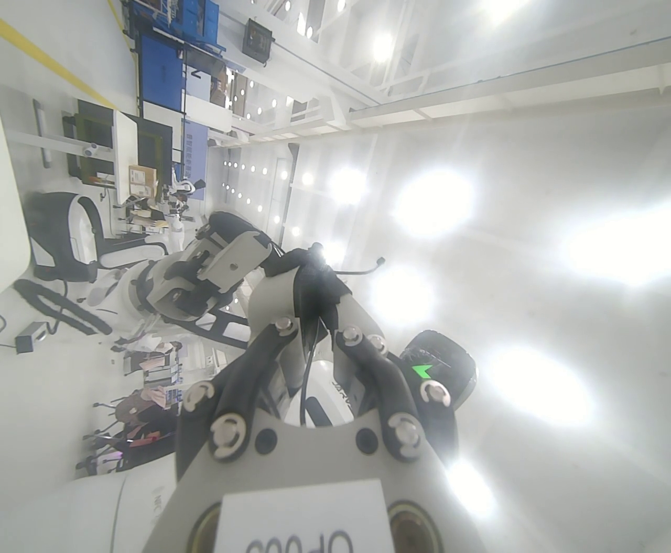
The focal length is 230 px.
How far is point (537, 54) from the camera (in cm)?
284.4
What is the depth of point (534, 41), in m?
2.86
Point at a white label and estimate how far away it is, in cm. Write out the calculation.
Position in the image: (343, 517)
Edge pixels: (220, 516), (387, 516)
Size in pixels = 387 - 220 = 167 px
True size ≈ 3.6 cm
Depth = focal length × true size / size in pixels = 230 × 3.6 / 167 = 5.0 cm
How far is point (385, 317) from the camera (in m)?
4.75
